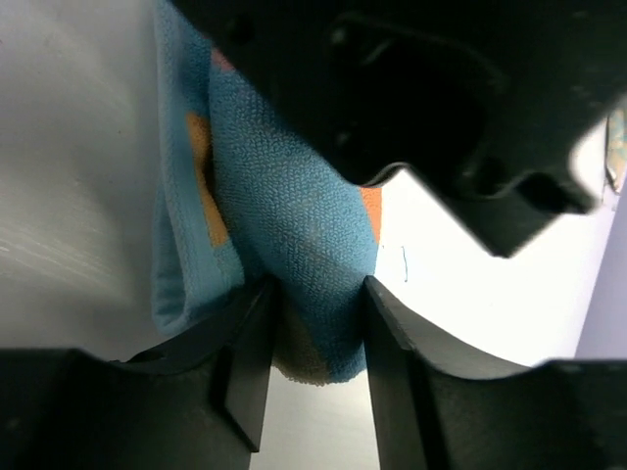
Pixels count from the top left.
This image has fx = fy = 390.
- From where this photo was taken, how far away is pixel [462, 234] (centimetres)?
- approximately 28.3 centimetres
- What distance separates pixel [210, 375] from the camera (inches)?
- approximately 2.6 inches
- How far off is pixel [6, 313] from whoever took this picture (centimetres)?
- approximately 11.1 centimetres
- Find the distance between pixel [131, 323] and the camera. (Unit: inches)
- approximately 5.3 inches
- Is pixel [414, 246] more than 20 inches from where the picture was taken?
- nope
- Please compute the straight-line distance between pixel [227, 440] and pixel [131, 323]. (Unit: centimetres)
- approximately 7.4 centimetres
